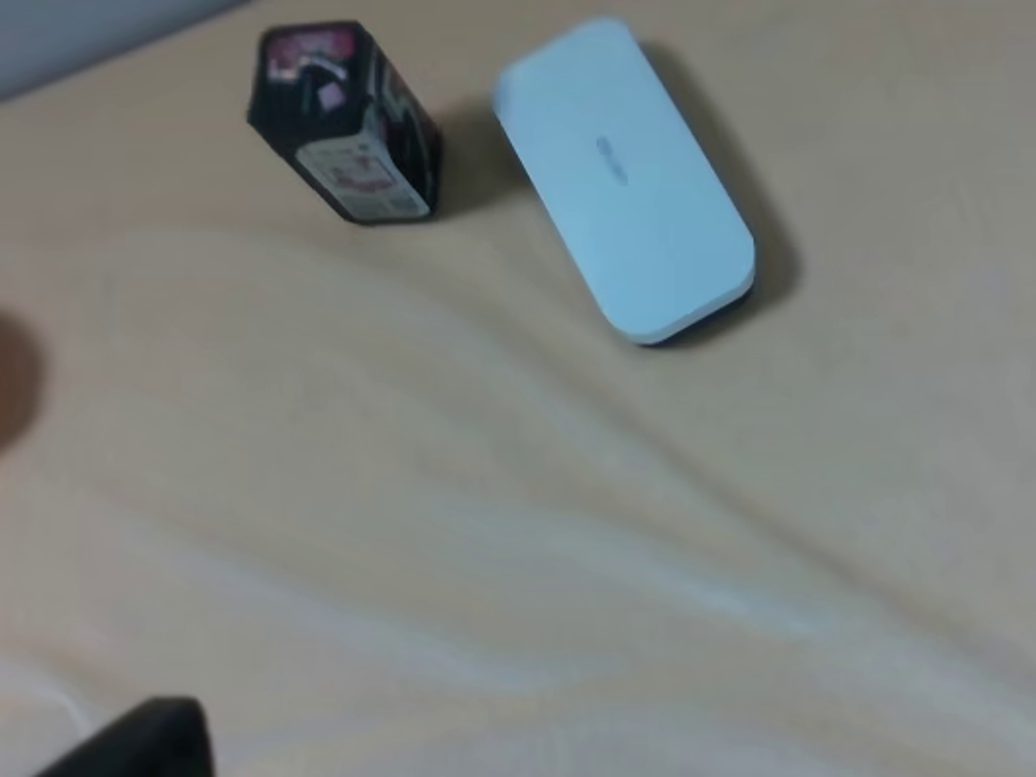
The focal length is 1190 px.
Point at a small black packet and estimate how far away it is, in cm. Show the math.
Location: (334, 108)
Edges: (297, 172), (399, 77)
Apparent span = √((399 − 297)² + (172 − 77)²) = 139 px
Physical span ≈ 5.3 cm
Depth = focal length × physical span / apparent span = 1190 × 5.3 / 139 = 45.4 cm
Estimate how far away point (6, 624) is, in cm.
48.9
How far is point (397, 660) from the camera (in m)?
0.45
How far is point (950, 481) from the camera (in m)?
0.42
